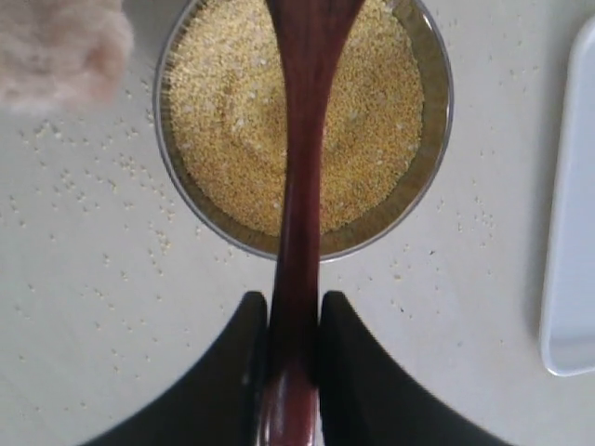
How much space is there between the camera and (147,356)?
0.911 feet

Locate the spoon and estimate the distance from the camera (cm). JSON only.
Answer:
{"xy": [302, 187], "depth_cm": 10.6}

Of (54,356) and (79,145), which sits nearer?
(79,145)

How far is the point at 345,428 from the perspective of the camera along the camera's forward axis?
74 mm

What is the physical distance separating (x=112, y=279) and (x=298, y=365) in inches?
7.54

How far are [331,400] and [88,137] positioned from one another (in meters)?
0.20

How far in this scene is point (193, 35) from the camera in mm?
198

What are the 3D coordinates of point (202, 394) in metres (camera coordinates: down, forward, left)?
(0.030, 0.072, 0.014)

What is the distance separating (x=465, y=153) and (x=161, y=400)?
0.887ft

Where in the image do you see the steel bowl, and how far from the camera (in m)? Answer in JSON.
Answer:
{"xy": [437, 112], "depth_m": 0.218}

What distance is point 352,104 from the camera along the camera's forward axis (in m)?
0.23

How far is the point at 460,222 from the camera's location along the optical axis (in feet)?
1.02

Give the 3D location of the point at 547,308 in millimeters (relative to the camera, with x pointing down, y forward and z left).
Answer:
(78, 339, -184)

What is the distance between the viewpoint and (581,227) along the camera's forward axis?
33.2 cm

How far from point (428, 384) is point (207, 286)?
0.587 ft

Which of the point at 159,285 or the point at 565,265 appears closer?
the point at 159,285

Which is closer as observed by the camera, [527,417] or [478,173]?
[478,173]

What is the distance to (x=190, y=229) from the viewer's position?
0.27 metres

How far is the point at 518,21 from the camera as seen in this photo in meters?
0.29
